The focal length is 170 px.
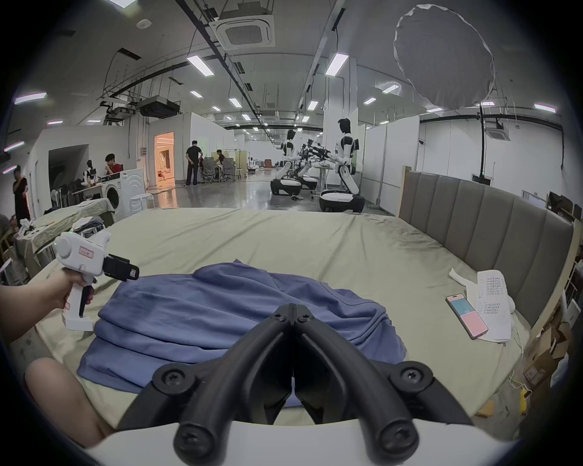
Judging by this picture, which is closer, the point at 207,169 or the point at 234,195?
the point at 234,195

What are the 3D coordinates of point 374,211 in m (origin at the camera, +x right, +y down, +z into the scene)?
(1.651, -0.439, 3.154)

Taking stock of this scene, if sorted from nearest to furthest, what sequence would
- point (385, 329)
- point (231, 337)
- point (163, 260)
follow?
point (385, 329) < point (231, 337) < point (163, 260)

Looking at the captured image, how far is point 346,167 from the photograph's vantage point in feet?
8.15

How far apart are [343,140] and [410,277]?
2.36 meters

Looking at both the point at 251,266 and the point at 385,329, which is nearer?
the point at 385,329

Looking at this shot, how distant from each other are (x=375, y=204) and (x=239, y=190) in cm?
368.3

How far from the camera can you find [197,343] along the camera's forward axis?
231 millimetres

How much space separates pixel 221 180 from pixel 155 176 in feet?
10.98

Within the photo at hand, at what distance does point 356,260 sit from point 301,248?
0.645 ft

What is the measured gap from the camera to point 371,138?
339.0cm

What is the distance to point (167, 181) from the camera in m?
6.53

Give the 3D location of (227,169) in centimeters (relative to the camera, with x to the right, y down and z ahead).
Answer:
(-260.4, -260.2, 641.0)

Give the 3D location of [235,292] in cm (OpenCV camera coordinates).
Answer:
(-12.5, 13.4, 36.2)

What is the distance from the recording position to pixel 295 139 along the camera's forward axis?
3.93m

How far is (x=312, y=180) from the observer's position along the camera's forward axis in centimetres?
505.8

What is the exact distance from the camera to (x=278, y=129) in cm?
741.3

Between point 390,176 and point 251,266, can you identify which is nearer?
point 251,266

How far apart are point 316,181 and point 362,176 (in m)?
1.46

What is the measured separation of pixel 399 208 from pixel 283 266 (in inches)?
40.93

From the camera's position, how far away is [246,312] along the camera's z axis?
0.32 m

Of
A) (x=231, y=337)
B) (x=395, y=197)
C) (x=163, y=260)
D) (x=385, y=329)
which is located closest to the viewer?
(x=385, y=329)

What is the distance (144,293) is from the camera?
11.90 inches
